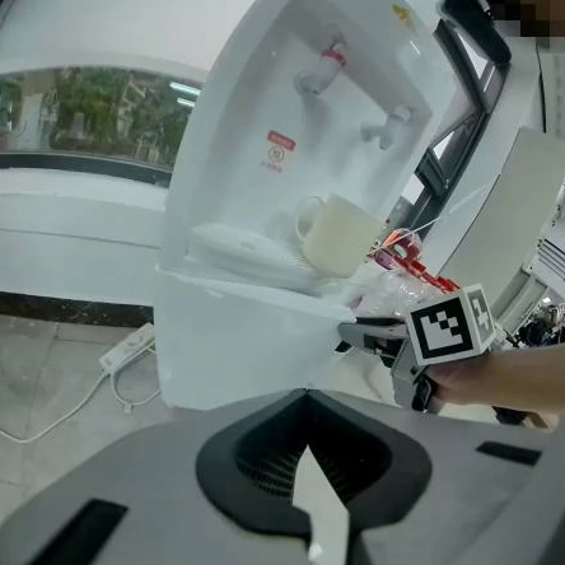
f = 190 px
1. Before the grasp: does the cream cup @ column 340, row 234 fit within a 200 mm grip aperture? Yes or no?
Yes.
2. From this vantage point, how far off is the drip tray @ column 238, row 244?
207 mm.
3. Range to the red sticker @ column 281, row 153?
197 mm.
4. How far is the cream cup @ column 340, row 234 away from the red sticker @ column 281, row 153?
122 mm.
